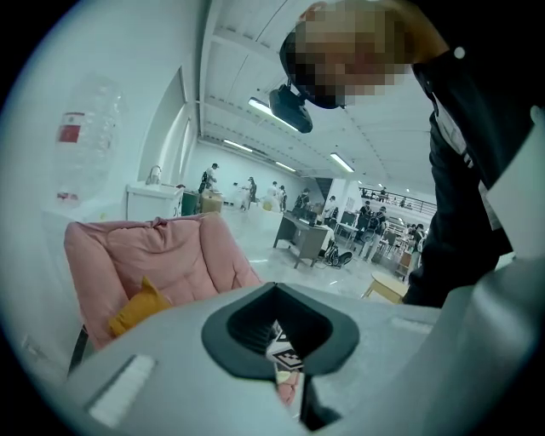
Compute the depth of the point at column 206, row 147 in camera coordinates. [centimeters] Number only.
435.5
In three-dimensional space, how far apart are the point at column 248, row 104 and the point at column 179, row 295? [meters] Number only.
3.475
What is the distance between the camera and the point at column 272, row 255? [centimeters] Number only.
234.3
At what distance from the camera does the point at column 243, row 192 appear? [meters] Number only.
5.222
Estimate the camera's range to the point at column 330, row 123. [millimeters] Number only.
2207
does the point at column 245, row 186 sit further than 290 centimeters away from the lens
Yes.
